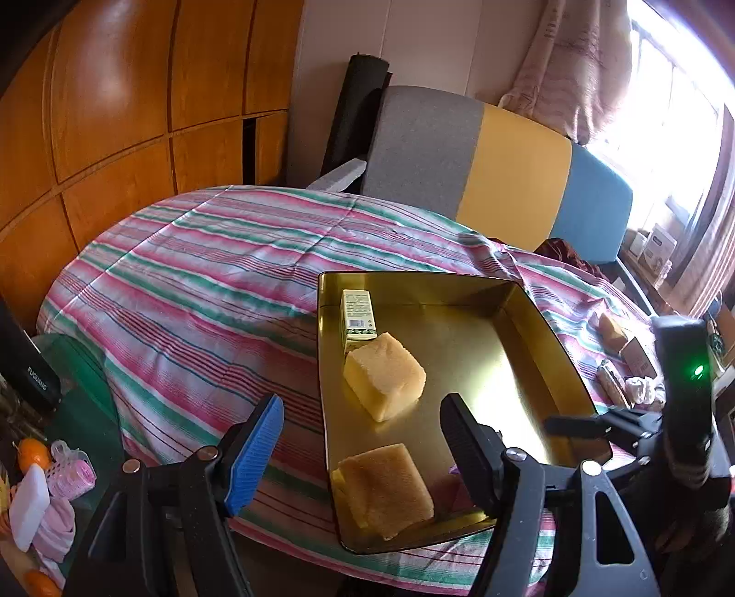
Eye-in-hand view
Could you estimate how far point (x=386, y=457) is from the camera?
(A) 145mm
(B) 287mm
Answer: A
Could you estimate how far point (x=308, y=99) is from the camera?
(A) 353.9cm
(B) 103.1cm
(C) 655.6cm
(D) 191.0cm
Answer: B
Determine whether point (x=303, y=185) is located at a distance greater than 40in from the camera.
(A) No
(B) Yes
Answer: B
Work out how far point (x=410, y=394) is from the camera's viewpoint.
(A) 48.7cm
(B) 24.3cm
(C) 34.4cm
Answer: B
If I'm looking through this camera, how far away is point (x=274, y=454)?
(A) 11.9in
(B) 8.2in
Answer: B
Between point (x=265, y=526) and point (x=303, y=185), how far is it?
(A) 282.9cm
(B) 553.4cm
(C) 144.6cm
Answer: C
